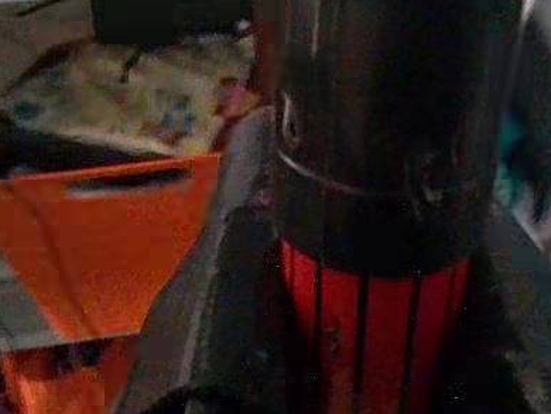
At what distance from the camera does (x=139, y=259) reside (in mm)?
516

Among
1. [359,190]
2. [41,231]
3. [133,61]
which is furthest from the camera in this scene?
[133,61]

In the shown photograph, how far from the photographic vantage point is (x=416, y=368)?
2.50 inches

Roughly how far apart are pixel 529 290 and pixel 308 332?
0.024 m

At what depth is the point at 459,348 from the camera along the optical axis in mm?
64

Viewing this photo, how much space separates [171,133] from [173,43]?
157 millimetres

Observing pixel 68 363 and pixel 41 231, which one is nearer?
pixel 41 231

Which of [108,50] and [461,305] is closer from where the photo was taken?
[461,305]

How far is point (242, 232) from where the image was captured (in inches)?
2.60

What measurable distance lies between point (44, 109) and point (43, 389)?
296 millimetres

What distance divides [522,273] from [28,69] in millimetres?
642

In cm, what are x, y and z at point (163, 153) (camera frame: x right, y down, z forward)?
(-9.7, -4.8, 50.6)

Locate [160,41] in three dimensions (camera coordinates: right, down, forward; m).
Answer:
(-0.128, -0.185, 0.636)

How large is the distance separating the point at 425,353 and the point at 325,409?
0.046 ft

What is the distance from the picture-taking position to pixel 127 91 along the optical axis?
1.881 feet

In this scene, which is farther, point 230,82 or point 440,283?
point 230,82

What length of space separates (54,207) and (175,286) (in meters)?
0.435

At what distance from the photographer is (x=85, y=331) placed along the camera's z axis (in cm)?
58.7

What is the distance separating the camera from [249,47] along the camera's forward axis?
61.5cm

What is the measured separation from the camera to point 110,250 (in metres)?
0.505

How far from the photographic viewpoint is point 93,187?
1.501 feet

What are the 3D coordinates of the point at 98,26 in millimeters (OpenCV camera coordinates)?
(-204, -209, 659)

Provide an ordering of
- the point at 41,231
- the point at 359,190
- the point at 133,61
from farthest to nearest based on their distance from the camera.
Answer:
1. the point at 133,61
2. the point at 41,231
3. the point at 359,190
